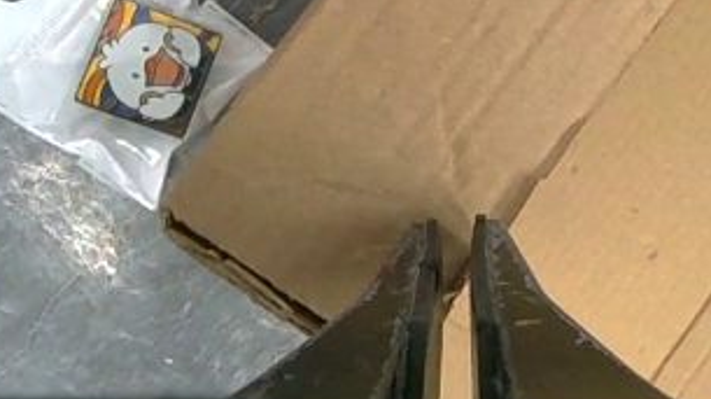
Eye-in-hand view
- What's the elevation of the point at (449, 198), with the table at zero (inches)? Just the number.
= 3.7
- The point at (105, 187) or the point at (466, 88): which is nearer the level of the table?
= point at (105, 187)
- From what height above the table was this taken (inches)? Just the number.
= 9.3
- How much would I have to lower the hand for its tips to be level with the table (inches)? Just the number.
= 3.7
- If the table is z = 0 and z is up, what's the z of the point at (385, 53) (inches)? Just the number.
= 3.6
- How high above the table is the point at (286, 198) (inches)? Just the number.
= 3.6
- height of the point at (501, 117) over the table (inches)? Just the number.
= 3.7
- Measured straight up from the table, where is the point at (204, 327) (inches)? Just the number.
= 0.0
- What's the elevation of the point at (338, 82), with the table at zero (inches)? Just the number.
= 3.6
